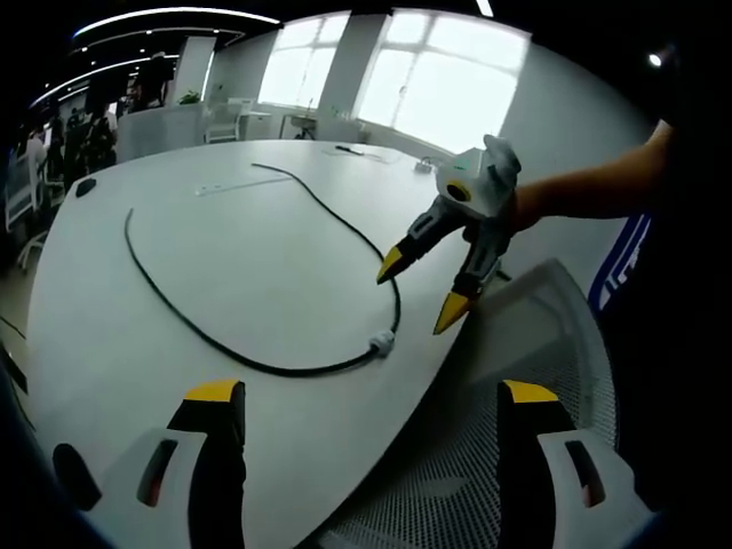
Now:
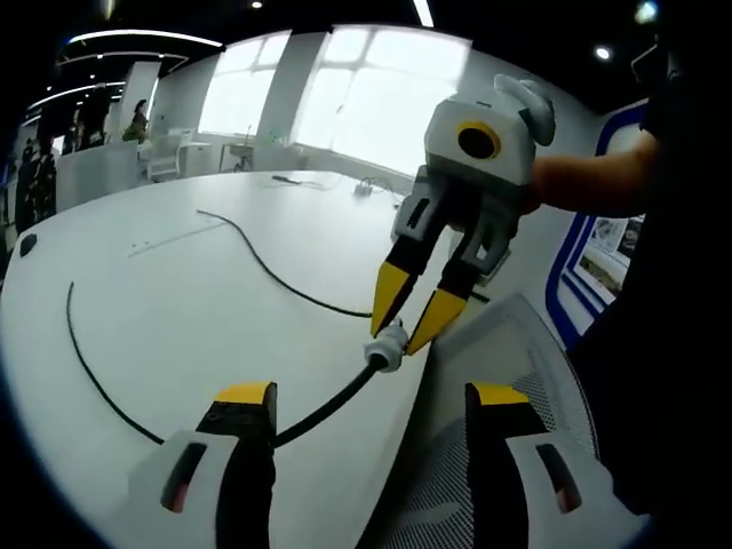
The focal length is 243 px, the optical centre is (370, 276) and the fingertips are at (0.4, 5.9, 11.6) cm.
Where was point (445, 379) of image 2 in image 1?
[487, 331]
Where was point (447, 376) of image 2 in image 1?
[489, 330]
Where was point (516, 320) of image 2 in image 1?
[554, 284]
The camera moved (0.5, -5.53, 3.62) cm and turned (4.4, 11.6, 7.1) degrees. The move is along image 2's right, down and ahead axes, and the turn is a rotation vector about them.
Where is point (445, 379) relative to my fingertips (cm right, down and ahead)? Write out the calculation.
Match in image 1: (487, 331)
Lens distortion: too large to triangulate
Depth by eye ≈ 32.2 cm
Right of the camera ≈ 11.0 cm
Down from the camera ≈ 15.1 cm
From the fingertips = (right, down, depth) - fingertips = (11.0, 15.1, 32.2) - (0.4, 5.9, 11.6) = (10.6, 9.2, 20.6) cm
Is that point where the fingertips would close? no
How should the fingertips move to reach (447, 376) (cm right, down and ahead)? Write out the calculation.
Match in image 1: (489, 330)
Lens distortion: too large to triangulate
Depth by eye ≈ 32.4 cm
Right of the camera ≈ 11.4 cm
Down from the camera ≈ 14.9 cm
From the fingertips = (right, down, depth) - fingertips = (11.4, 14.9, 32.4) - (0.4, 5.9, 11.6) = (11.0, 9.0, 20.8) cm
Is that point where the fingertips would close? no
